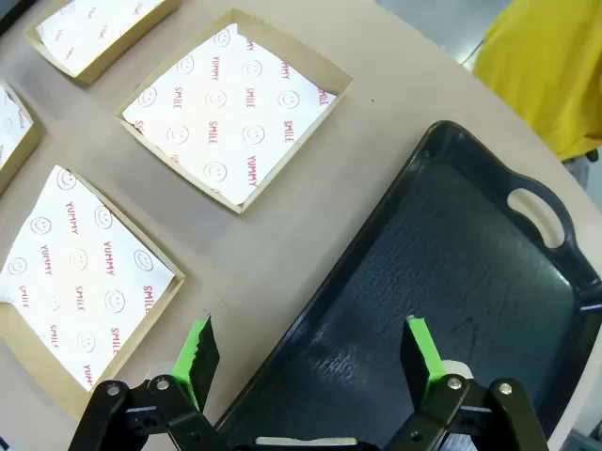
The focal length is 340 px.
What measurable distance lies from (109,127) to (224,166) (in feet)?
0.372

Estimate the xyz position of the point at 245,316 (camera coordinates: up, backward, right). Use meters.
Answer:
(-0.061, -0.243, -0.042)

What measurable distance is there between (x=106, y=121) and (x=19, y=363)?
0.229 meters

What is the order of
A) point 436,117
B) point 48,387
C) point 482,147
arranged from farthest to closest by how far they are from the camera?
point 436,117
point 482,147
point 48,387

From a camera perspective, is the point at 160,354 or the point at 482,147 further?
the point at 482,147

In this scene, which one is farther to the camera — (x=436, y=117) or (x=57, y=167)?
(x=436, y=117)

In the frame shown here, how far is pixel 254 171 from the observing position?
0.859ft

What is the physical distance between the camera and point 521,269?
27.7 cm

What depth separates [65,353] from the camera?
21.7 cm

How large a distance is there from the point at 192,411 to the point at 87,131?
27.1 cm

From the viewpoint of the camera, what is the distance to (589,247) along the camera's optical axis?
0.300 metres

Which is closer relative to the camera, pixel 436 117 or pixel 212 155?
pixel 212 155

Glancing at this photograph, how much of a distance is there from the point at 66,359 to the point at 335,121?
30.2cm

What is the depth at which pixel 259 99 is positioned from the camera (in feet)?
0.896

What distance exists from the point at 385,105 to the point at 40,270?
0.328m

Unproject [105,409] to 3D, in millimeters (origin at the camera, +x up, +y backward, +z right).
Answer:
(-49, -76, -55)

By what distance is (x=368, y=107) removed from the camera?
28.6cm

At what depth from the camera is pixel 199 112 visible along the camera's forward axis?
0.264 metres

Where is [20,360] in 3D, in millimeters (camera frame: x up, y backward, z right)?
(-100, -189, -223)

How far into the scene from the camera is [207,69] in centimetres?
27.1

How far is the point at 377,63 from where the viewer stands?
297 millimetres

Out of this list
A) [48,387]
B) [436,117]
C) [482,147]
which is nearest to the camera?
[48,387]

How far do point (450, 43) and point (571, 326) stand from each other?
132.0cm
